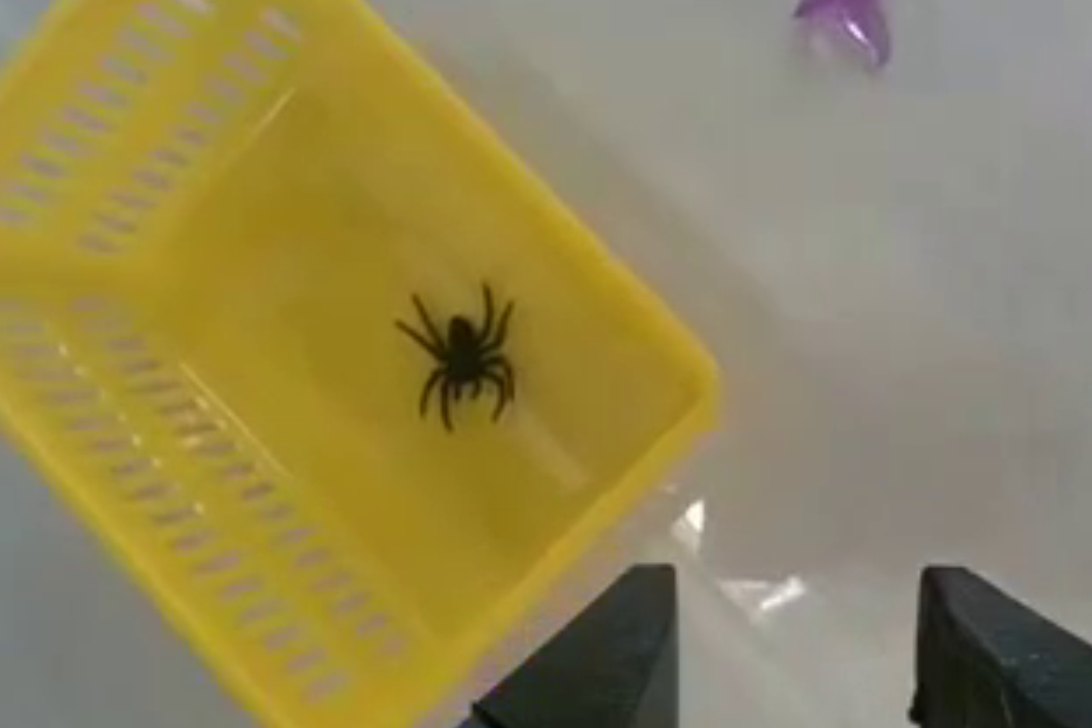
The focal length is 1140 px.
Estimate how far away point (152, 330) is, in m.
0.278
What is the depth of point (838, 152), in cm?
25.6
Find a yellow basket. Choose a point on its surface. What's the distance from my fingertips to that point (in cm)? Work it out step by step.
Where the fingertips would meet: at (827, 633), depth ≈ 10.9 cm
Yellow basket: at (61, 341), depth ≈ 25.5 cm
Ahead = object depth - fingertip depth = 25.5 - 10.9 = 14.6 cm
Right of the fingertips ≈ -15.8 cm
Down from the fingertips ≈ -4.1 cm
Straight-line distance = √(ahead² + right² + down²) = √(14.6² + (-15.8)² + (-4.1)²) = 21.9 cm
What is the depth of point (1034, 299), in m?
0.250
